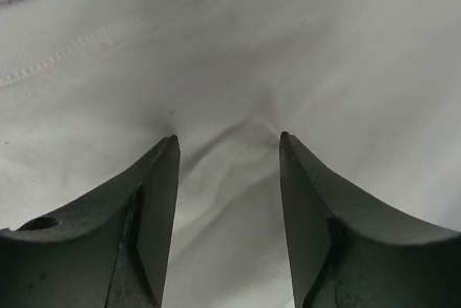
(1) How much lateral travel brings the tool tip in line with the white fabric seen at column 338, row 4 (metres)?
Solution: 0.041 metres to the right
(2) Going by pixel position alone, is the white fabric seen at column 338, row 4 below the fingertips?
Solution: no
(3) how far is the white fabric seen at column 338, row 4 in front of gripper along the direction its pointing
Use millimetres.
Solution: 40 millimetres
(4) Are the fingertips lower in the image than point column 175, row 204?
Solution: no
